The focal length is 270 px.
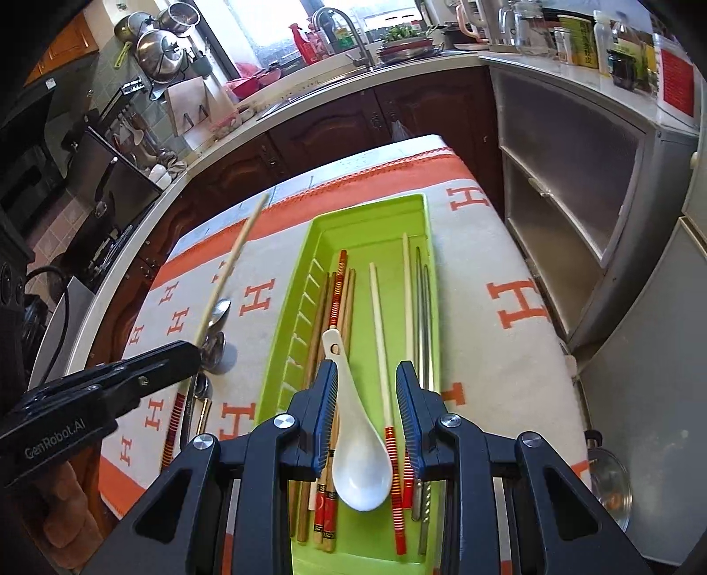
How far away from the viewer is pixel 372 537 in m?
0.128

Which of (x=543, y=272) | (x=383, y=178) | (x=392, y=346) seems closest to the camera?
(x=392, y=346)

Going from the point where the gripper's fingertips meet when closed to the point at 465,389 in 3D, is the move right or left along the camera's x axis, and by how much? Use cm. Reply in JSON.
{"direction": "right", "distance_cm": 6.8}

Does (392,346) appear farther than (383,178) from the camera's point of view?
No

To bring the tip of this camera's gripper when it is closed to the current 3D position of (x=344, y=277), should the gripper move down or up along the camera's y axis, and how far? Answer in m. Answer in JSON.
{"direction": "up", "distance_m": 0.062}

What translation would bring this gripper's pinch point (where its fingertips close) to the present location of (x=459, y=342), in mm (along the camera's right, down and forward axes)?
(70, -7, 64)

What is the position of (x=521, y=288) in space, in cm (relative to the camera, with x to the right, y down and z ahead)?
(12.9, -1.2, 19.8)

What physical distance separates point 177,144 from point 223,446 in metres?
1.288

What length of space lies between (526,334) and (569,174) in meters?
0.520

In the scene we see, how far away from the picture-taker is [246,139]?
2.379ft

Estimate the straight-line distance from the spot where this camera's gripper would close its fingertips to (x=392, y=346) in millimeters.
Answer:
82

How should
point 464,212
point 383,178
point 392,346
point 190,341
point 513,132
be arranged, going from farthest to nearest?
point 513,132, point 383,178, point 190,341, point 464,212, point 392,346

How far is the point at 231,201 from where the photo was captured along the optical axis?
2.976ft

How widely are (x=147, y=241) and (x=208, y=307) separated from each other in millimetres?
543

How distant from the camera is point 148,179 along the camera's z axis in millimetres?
670

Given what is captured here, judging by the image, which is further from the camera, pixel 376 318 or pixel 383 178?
pixel 383 178

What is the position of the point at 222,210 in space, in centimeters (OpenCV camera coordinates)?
(-57.1, -37.0, 93.4)

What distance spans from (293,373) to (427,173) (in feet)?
1.009

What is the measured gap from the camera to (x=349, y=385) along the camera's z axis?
0.183 meters

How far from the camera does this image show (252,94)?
985mm

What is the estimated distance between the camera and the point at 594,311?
48.1 centimetres

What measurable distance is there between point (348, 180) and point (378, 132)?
516 millimetres

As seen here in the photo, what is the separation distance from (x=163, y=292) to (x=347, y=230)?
424mm

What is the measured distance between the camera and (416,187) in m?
0.328

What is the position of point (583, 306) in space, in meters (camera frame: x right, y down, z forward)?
(0.556, 0.008, 0.527)

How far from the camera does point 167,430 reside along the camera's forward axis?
238mm

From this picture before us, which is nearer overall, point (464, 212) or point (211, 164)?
point (464, 212)
